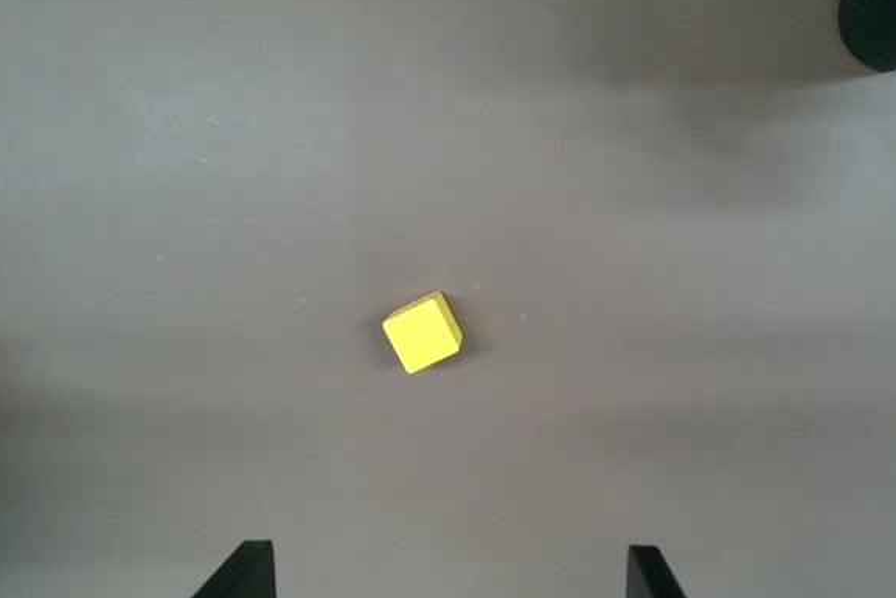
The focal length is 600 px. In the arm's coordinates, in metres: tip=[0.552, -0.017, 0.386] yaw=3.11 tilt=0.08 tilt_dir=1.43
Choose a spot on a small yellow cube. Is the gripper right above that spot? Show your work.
Small yellow cube: pixel (421, 330)
Spot straight below the gripper: (483, 321)
Gap right in the image ≈ -0.050 m
Gap up in the image ≈ 0.002 m
Image right, in the arm's axes = (cos(yaw), sin(yaw)) = (cos(3.11), sin(3.11)) = (-1.000, 0.032)
Image up, in the arm's axes = (-sin(yaw), cos(yaw)) = (-0.032, -1.000)
Move = gap right × image right + gap up × image up = -0.050 × (-1.000, 0.032) + 0.002 × (-0.032, -1.000) = (0.050, -0.004) m
New position = tip + move = (0.552, -0.017) + (0.050, -0.004) = (0.602, -0.021) m
Length of the move = √(0.050² + (-0.004)²) = 0.050 m
Lined up (within 0.02 m)? 0.050 ≥ 0.02, so no
